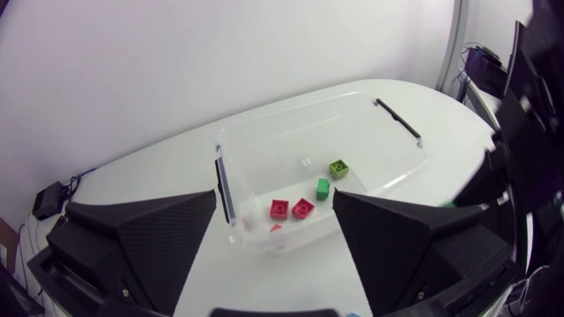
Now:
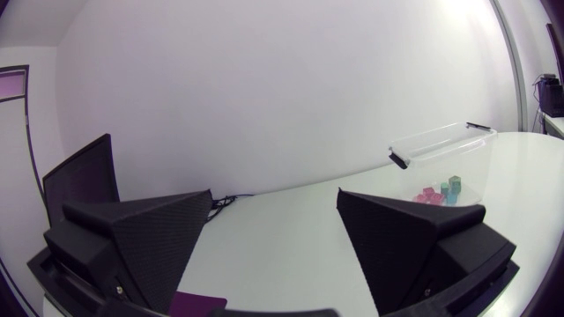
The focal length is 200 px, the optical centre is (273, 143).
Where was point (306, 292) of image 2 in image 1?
[212, 266]
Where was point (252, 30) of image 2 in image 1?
out of view
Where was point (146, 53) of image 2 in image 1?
out of view
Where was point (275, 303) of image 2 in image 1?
hidden
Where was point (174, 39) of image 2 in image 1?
out of view
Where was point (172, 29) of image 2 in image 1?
out of view
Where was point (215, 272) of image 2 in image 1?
hidden
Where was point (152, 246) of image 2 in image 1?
on the gripper
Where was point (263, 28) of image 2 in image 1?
out of view
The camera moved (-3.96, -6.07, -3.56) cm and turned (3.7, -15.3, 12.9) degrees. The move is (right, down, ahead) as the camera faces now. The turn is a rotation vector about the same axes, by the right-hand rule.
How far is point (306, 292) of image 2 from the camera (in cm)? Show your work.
Same point in image 1: (212, 266)
Lens distortion: too large to triangulate
Depth by eye ≈ 29.6 cm
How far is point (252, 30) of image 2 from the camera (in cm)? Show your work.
Same point in image 1: out of view, so can't triangulate
Depth by eye ≈ 72.5 cm
